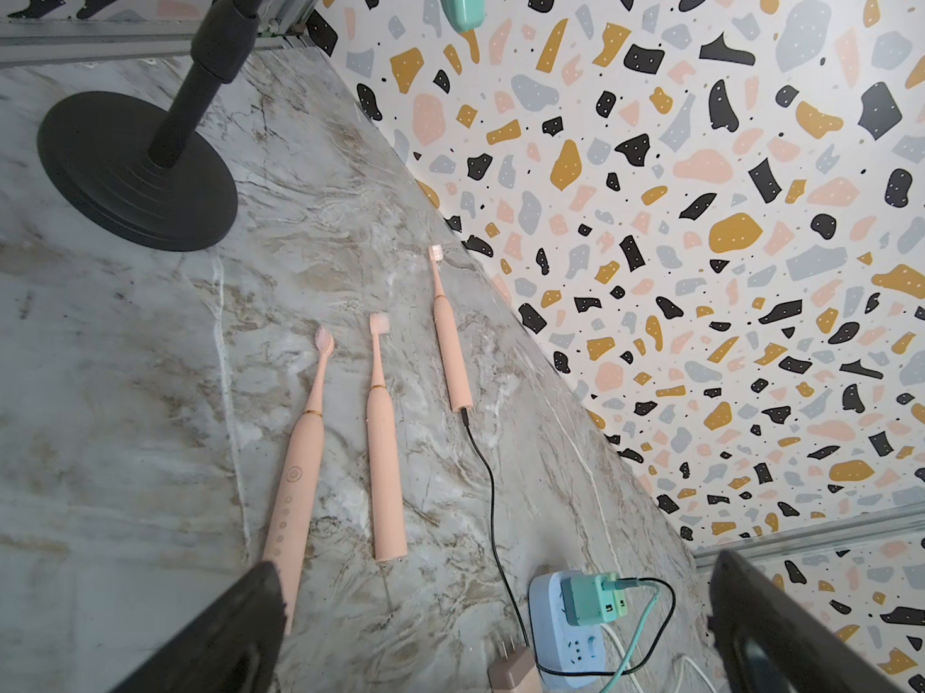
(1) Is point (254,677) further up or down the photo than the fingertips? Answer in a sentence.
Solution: In the photo, point (254,677) appears further down.
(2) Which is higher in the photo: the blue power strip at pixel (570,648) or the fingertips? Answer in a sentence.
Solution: In the photo, the fingertips appear higher than the blue power strip at pixel (570,648).
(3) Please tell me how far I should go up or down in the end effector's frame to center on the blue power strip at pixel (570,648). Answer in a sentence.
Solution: In tool coordinates, the vertical delta from the gripper's pointing axis to the blue power strip at pixel (570,648) is 361 mm down.
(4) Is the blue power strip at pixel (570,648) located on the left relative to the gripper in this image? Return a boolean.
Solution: False
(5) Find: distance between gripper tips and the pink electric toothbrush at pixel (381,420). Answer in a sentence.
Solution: Measured at the fingertips, my distance to the pink electric toothbrush at pixel (381,420) is 288 mm.
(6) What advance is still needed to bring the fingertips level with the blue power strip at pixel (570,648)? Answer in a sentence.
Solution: Depth-wise, along the approach, the blue power strip at pixel (570,648) lies in front of the fingers by 185 mm.
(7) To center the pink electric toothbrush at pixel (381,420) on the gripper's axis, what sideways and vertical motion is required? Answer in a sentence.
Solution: Aligning the claw with the pink electric toothbrush at pixel (381,420) in the tool frame takes 94 mm left and 136 mm down.
